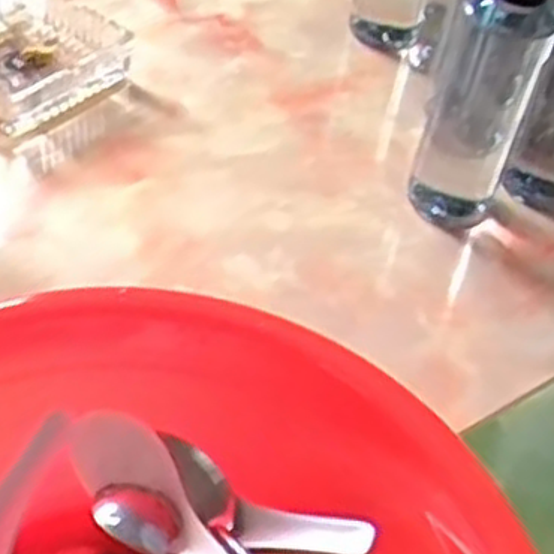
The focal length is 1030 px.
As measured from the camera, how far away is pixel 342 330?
0.593m

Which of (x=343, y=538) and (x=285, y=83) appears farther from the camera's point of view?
(x=285, y=83)

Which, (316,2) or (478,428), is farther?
(316,2)

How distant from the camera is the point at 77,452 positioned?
1.547 ft

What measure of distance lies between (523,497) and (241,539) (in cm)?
15.5

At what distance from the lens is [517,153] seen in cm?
68.8

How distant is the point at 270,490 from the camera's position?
46.7cm

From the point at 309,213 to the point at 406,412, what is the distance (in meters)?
0.236

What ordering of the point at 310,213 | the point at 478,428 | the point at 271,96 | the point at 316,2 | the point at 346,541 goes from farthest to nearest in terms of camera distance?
the point at 316,2, the point at 271,96, the point at 310,213, the point at 478,428, the point at 346,541

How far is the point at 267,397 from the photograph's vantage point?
460 millimetres

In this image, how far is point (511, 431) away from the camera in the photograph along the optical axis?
553 millimetres

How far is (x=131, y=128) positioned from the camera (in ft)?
2.287

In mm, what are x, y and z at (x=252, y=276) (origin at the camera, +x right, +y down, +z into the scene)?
(-14, -1, 598)

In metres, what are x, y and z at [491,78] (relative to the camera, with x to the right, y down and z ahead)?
(0.122, -0.113, 0.596)

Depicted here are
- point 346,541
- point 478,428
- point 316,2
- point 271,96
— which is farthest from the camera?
point 316,2

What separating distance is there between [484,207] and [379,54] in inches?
7.07

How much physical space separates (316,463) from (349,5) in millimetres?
468

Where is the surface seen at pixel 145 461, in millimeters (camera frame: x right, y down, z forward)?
(-60, 85, 476)

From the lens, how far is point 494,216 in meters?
0.681

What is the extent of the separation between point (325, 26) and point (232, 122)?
16.2 cm

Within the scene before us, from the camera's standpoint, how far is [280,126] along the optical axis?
0.710 meters

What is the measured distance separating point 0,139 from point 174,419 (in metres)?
0.281

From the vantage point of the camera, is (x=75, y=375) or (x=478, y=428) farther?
(x=478, y=428)
